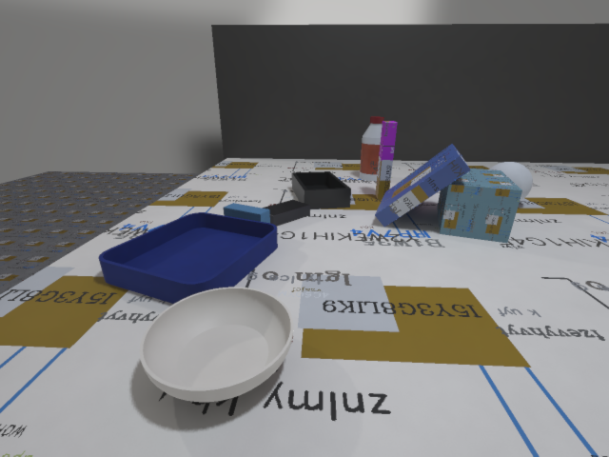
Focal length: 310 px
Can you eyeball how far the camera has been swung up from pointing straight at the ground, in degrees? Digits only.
68
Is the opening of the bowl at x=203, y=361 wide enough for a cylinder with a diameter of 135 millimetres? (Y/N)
N
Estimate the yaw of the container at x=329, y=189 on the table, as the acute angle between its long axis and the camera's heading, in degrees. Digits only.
11
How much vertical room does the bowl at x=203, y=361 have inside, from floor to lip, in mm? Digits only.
23
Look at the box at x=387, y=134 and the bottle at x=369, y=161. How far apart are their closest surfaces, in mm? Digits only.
106
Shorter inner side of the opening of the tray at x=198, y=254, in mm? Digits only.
128
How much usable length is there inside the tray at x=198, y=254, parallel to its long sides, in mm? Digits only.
145
